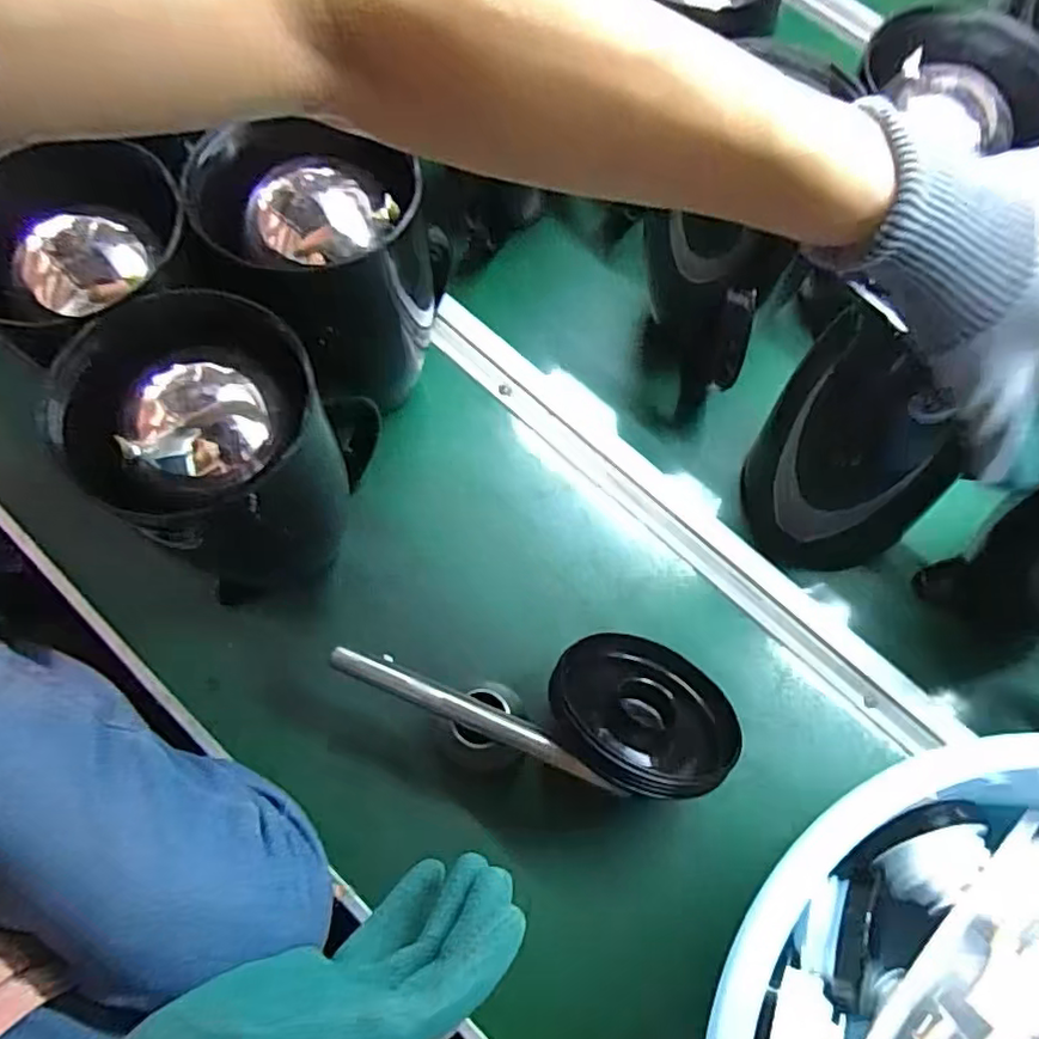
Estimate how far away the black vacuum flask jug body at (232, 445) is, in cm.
44.4
